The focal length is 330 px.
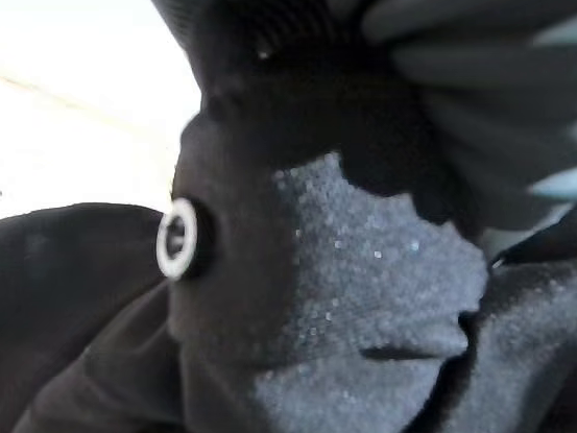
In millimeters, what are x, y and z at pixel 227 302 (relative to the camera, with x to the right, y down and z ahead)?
(-12, 17, 65)

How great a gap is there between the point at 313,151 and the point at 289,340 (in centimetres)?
3.5

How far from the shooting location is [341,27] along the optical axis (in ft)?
0.221

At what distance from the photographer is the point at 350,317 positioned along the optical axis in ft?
0.198

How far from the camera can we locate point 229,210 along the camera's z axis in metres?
0.065

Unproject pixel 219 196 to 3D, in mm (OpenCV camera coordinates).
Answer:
(-14, -4, 67)

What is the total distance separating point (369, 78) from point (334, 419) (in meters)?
0.067

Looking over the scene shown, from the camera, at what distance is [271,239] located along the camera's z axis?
6.1 centimetres

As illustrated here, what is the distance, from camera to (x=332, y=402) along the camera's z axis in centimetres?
6.0

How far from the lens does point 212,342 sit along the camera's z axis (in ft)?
0.212

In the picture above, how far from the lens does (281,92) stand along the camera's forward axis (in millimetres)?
66

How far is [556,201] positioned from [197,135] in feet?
0.245

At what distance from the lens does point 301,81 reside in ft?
0.219
